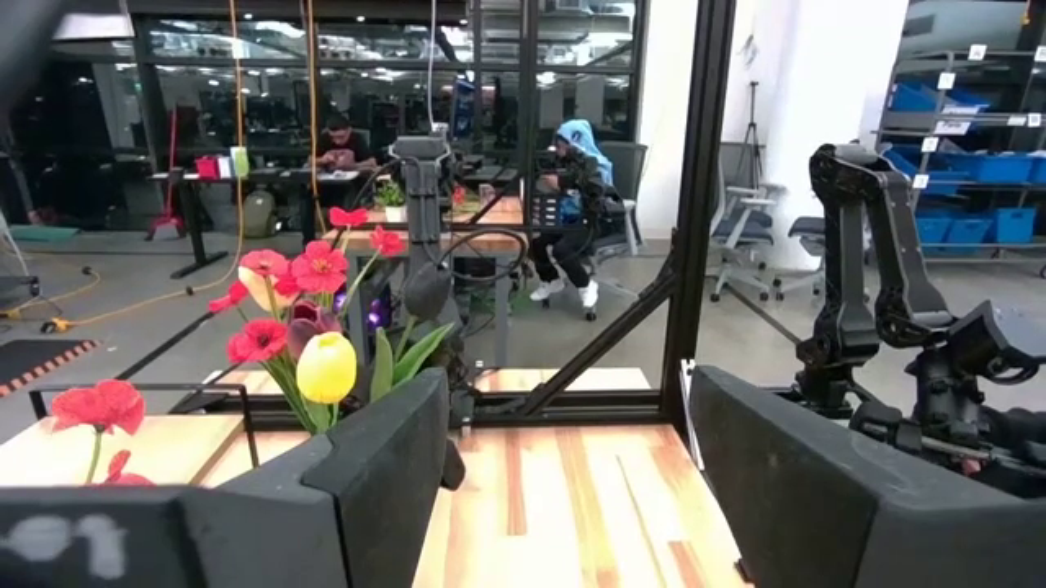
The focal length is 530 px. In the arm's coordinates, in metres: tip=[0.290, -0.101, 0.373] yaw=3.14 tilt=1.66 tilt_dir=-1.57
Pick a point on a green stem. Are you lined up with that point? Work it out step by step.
Green stem: at (412, 319)
Going straight down, the gripper lands: below the picture
Error right in the picture ≈ -0.122 m
Error up in the picture ≈ 0.416 m
Picture right, in the arm's axes = (cos(yaw), sin(yaw)) = (cos(3.14), sin(3.14)) = (-1.000, 0.002)
Picture up, in the arm's axes = (-sin(yaw), cos(yaw)) = (-0.002, -1.000)
Move = error right · picture right + error up · picture up = -0.122 · (-1.000, 0.002) + 0.416 · (-0.002, -1.000) = (0.121, -0.416) m
Goal = tip + move = (0.290, -0.101) + (0.121, -0.416) = (0.411, -0.517) m
Length of the move = √(0.121² + (-0.416)²) = 0.433 m
Lined up (within 0.02 m)? 0.433 ≥ 0.02, so no
